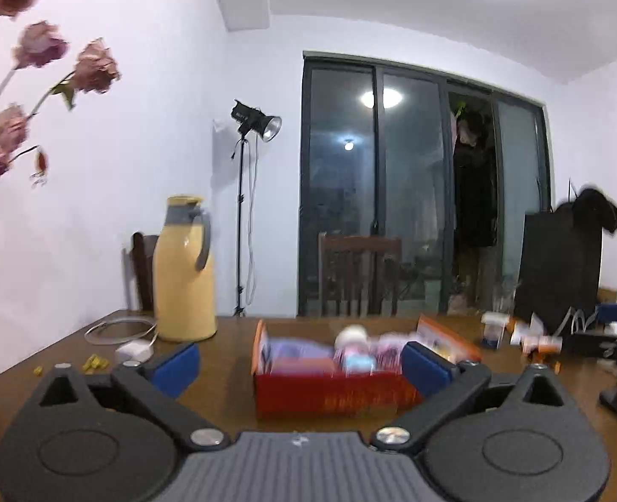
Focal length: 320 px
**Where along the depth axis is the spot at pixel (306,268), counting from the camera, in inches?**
90.8 in

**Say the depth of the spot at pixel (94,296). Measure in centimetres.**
71.6 cm

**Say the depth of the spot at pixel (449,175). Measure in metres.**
2.273 m

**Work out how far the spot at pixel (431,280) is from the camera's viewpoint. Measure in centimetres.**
238.0 cm

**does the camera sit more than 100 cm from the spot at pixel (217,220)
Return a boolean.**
true

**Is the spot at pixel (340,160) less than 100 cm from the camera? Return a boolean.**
false

